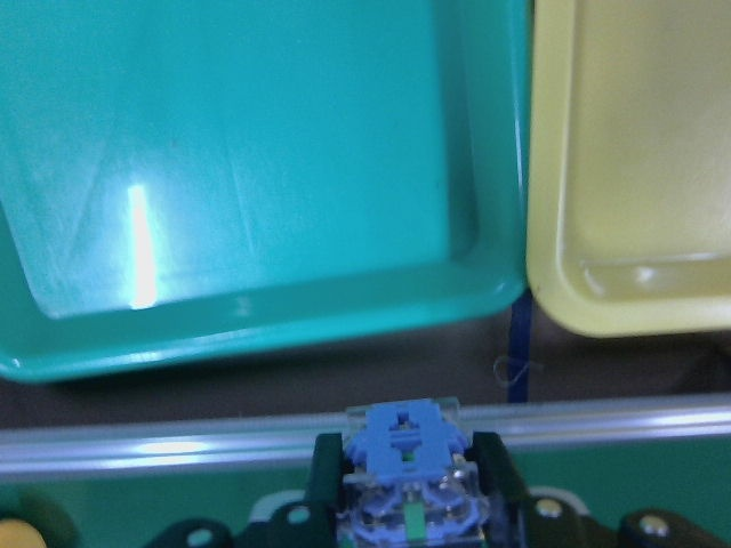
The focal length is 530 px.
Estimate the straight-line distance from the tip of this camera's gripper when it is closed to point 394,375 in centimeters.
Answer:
10.4

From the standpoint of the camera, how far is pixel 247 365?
0.26m

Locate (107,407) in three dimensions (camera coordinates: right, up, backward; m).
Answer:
(-0.133, -0.069, -0.265)

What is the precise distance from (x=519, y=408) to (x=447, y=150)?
4.49 inches

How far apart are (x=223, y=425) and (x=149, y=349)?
4.8 centimetres

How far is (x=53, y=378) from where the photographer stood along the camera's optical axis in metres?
0.23

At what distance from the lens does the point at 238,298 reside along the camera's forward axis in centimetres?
24.5

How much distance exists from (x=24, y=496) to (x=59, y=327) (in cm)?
7.6

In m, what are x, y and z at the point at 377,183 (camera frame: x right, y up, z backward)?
(0.002, 0.039, -0.235)

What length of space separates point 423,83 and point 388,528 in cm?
17.1

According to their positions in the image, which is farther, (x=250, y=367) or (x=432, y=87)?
(x=250, y=367)

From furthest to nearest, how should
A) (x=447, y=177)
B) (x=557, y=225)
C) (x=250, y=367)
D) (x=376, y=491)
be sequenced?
(x=250, y=367) → (x=447, y=177) → (x=557, y=225) → (x=376, y=491)

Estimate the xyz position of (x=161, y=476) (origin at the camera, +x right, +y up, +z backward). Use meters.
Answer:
(-0.079, -0.077, -0.197)

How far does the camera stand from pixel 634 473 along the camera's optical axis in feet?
0.66

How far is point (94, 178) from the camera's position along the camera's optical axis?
0.759 ft

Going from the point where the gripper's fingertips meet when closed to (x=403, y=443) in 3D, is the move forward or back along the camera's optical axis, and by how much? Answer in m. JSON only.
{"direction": "back", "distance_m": 0.018}

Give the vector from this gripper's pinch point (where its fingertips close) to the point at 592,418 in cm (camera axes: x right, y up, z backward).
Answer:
(7.5, 0.2, -4.6)

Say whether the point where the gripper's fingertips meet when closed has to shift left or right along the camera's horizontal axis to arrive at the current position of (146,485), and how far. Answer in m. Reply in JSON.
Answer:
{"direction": "left", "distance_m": 0.096}

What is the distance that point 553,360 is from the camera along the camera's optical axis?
263 mm

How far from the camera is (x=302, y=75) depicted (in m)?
0.22

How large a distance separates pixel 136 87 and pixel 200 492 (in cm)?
16.6

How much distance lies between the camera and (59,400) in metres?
0.26

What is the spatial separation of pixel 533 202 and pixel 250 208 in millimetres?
122

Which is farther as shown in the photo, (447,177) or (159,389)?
(159,389)

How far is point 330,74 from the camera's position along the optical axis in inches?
8.73

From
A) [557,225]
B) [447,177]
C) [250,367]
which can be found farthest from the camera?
[250,367]
